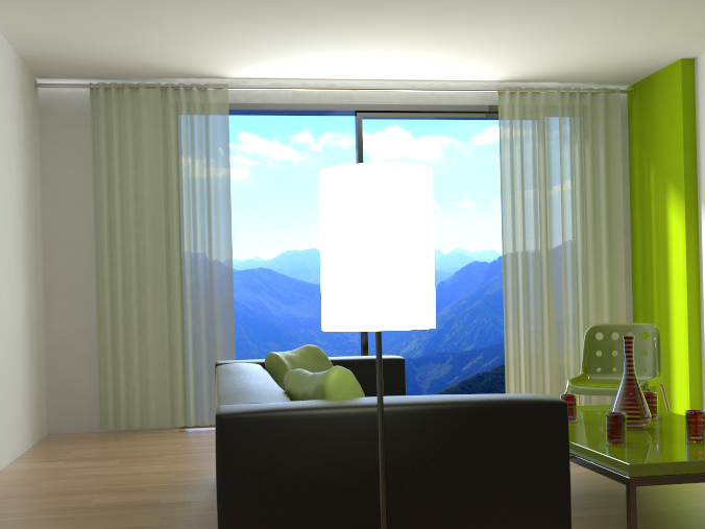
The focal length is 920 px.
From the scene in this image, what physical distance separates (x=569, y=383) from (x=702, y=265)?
2.07 metres

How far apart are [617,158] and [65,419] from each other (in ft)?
15.7

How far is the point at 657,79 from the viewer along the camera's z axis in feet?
23.5

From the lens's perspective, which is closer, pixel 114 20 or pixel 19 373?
pixel 114 20

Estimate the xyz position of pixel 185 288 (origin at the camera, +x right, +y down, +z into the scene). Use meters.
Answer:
(-1.25, 0.18, 6.93)

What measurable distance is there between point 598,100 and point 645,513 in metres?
4.43

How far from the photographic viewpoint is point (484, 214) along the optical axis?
44.1 ft

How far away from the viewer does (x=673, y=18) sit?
19.1 ft

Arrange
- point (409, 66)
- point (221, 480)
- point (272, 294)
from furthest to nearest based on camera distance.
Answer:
point (272, 294) > point (409, 66) > point (221, 480)

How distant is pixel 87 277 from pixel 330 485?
16.0ft

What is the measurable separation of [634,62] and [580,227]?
4.39ft

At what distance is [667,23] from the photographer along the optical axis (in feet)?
19.4

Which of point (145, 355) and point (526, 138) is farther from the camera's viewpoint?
point (526, 138)

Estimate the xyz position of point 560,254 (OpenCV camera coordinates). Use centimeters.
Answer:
(166, -8, 738)

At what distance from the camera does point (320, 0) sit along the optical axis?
17.4 feet

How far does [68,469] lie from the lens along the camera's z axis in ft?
17.5

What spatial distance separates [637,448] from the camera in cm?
342

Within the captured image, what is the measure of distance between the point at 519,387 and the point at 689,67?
8.90 feet

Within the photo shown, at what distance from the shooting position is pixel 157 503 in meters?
4.31

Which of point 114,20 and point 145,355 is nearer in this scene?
point 114,20

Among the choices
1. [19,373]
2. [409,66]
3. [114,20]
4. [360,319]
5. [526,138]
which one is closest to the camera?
[360,319]

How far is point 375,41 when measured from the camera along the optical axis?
6150 mm

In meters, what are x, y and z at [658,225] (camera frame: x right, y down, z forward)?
(2.36, -0.30, 7.14)
